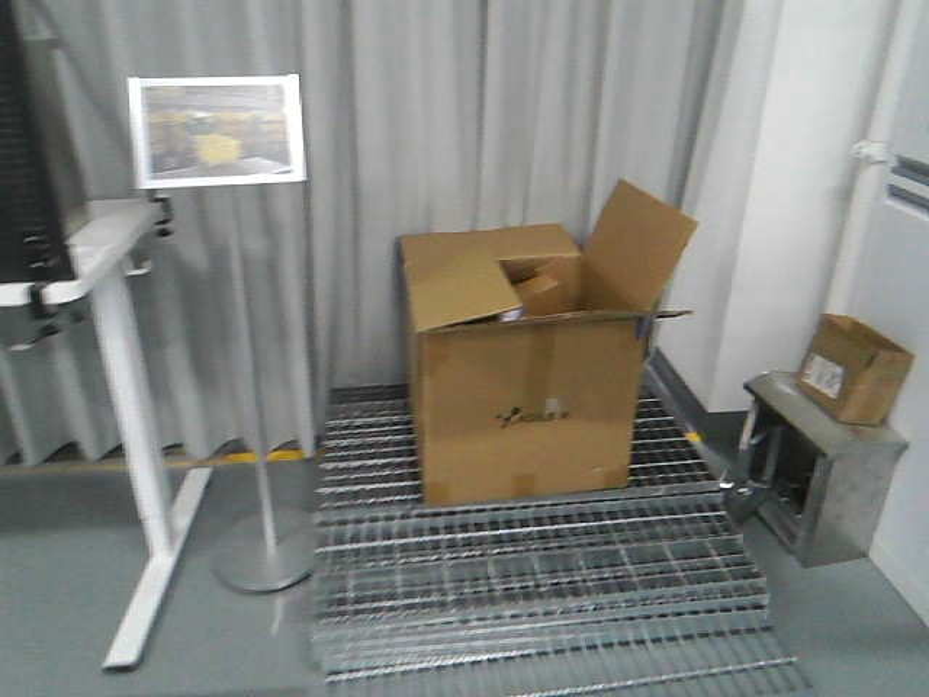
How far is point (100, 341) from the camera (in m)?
2.09
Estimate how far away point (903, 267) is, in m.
1.65
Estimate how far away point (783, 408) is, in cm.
184.0
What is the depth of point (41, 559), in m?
1.80
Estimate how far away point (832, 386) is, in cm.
172.5
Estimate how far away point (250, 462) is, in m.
2.23
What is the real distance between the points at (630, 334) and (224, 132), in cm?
93.6
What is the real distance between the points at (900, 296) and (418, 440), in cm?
123.1
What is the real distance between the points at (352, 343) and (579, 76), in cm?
104.9
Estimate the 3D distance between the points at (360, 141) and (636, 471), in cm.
114.7
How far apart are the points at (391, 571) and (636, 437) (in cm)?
64.7
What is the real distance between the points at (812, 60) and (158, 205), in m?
1.65
